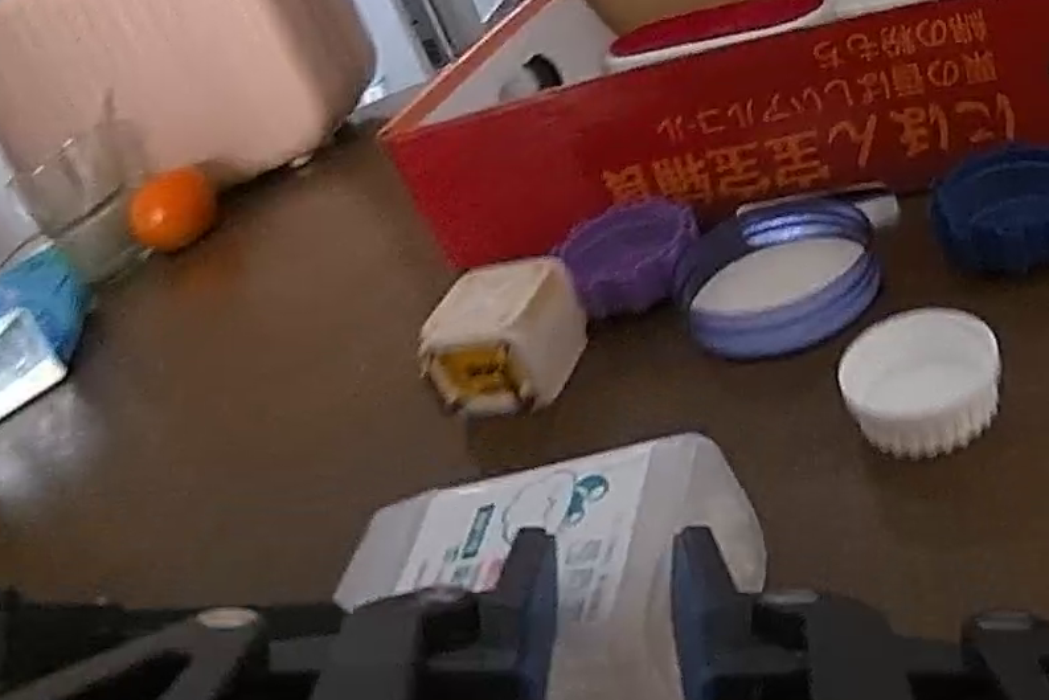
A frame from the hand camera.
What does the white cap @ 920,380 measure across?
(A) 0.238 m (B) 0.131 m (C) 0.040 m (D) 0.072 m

(C)

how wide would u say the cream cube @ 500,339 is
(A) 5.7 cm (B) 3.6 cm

(A)

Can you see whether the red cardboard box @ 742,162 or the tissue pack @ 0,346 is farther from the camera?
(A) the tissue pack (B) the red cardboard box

(A)

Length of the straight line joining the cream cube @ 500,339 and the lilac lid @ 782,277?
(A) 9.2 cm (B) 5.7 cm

(A)

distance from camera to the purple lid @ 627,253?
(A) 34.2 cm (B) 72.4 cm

(A)

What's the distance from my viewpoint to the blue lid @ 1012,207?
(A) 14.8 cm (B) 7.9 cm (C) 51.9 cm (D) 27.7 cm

(D)

